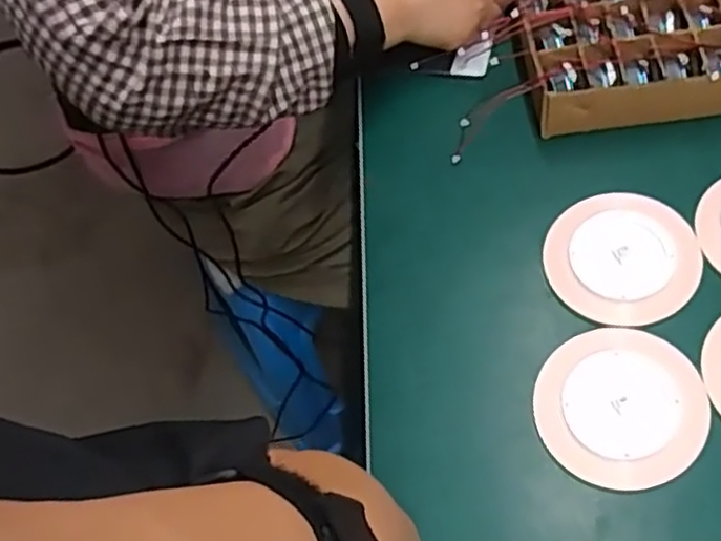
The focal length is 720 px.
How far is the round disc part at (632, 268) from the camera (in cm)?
47.4
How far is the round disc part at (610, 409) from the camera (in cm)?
42.8
